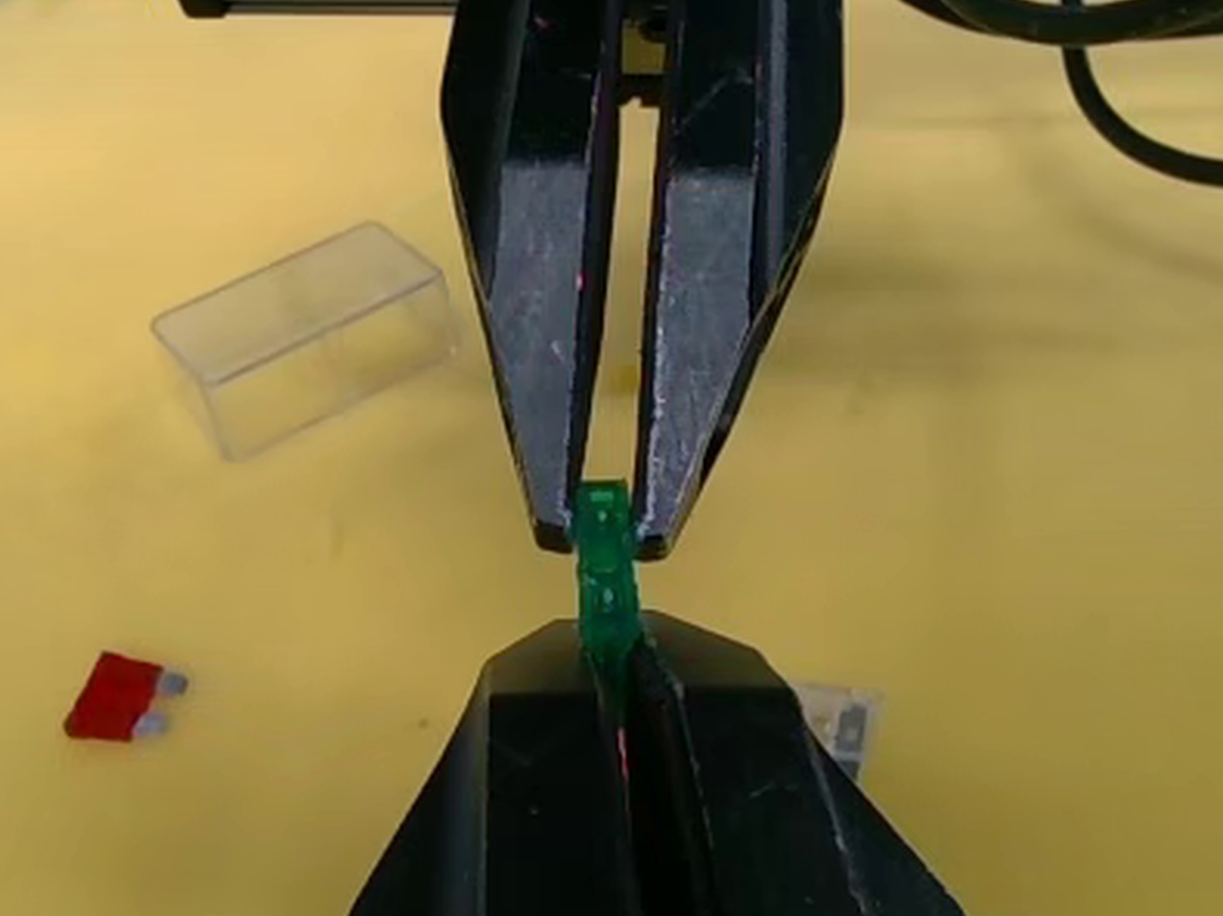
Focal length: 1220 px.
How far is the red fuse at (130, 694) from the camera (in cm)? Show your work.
True size ≈ 1.7 cm
Endpoints: (108, 740), (147, 662)
Size in the image = √((147 - 108)² + (740 - 662)²) = 87 px
Depth = focal length · true size / size in the image = 1220 · 1.7 / 87 = 23.8 cm
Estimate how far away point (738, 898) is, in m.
0.06
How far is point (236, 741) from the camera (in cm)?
22.0
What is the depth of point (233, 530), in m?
0.26
